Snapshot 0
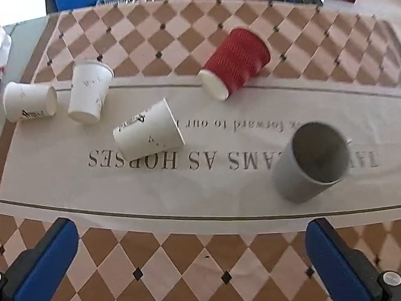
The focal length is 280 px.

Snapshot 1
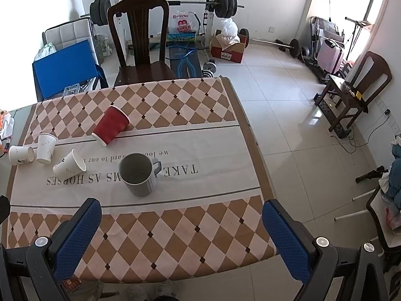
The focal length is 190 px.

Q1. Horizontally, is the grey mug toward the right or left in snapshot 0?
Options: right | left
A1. right

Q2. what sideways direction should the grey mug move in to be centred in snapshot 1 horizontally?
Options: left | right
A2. right

